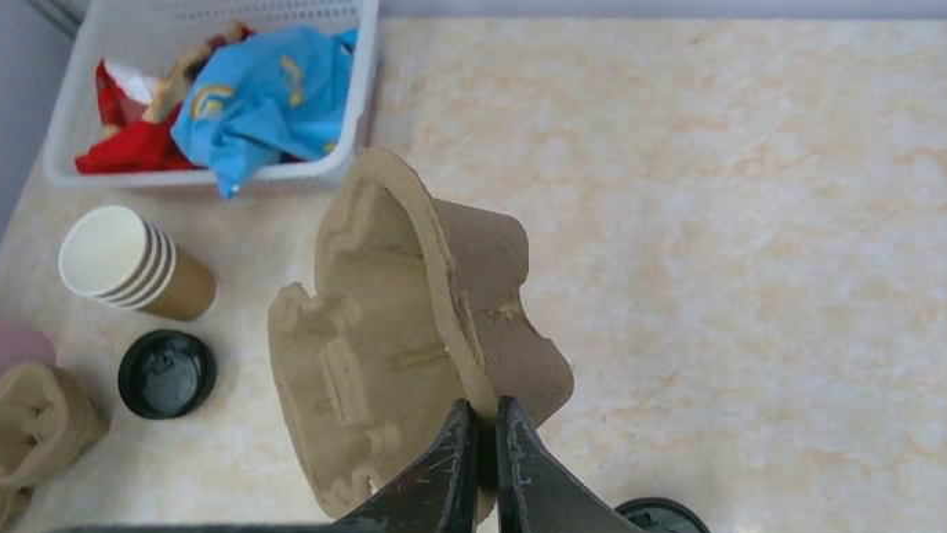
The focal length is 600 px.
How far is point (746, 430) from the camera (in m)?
0.517
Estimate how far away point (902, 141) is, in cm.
56.4
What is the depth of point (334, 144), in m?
0.601
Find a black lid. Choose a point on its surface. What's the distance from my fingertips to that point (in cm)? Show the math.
Where the fingertips would meet: pixel (491, 407), depth ≈ 14.9 cm
Black lid: pixel (167, 376), depth ≈ 61.2 cm
Forward = object depth - fingertip depth = 61.2 - 14.9 = 46.3 cm
Right of the fingertips ≈ -34.7 cm
Down from the fingertips ≈ 3.3 cm
Straight-line distance = sqrt(forward^2 + right^2 + down^2) = sqrt(46.3^2 + (-34.7)^2 + 3.3^2) = 58.0 cm
